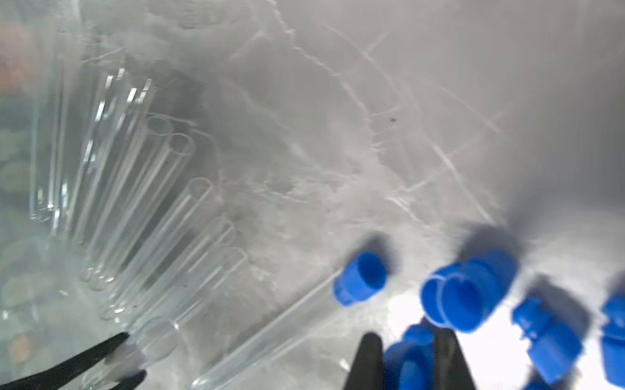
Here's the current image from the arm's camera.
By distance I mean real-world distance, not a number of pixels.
Query: Length of the straight line joining pixel column 11, row 181 and pixel column 151, row 75?
Result: 0.272 m
Query: Pixel column 161, row 160 and pixel column 441, row 108: which of them is farther from the lens?
Result: I think pixel column 161, row 160.
Query: In this picture, how far from the camera is pixel column 151, row 75?
Result: The depth is 0.283 m.
